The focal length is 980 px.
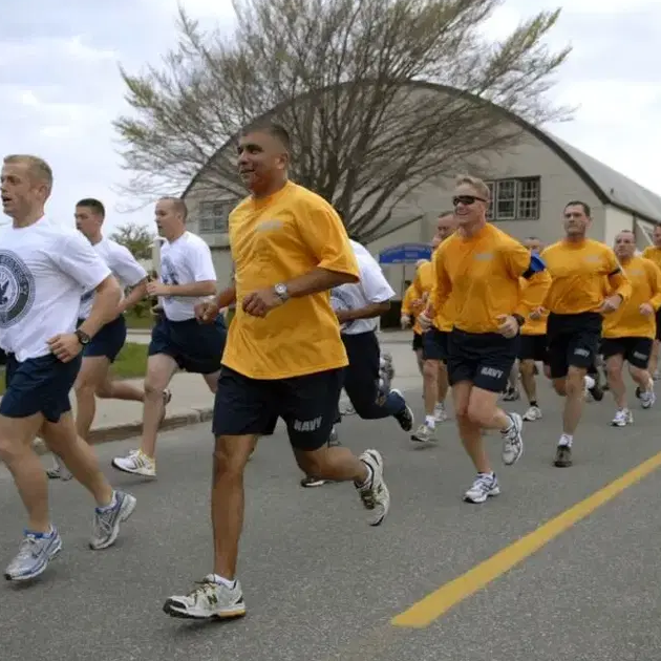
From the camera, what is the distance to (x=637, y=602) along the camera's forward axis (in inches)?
164

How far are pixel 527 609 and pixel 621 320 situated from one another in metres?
6.37

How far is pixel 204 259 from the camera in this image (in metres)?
6.85

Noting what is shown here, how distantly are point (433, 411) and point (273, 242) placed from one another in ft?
17.3

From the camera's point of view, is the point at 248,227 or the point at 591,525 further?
the point at 591,525

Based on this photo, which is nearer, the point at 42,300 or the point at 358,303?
the point at 42,300

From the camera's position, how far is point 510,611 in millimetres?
4033

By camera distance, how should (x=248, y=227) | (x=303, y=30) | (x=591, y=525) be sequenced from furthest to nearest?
(x=303, y=30), (x=591, y=525), (x=248, y=227)

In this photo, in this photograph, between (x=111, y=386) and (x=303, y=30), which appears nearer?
(x=111, y=386)

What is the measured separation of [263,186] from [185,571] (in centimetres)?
187

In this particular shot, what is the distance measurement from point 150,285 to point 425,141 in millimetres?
23206

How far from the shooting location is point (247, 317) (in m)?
4.06

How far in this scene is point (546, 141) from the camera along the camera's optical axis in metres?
37.3

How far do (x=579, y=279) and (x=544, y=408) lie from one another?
145 inches

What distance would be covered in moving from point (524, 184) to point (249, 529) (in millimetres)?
34423

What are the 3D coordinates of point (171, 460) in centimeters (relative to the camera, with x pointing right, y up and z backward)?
(-127, -104, -788)

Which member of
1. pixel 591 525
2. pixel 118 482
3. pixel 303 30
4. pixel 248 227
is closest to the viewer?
pixel 248 227

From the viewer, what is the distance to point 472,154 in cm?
3078

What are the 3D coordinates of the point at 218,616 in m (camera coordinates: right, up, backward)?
(-0.43, -1.11, -3.83)

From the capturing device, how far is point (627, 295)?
778 centimetres

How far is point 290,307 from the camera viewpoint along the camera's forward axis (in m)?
4.04

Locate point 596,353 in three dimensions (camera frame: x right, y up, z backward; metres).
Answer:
(2.09, -0.18, -7.74)

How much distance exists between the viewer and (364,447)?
8431 millimetres
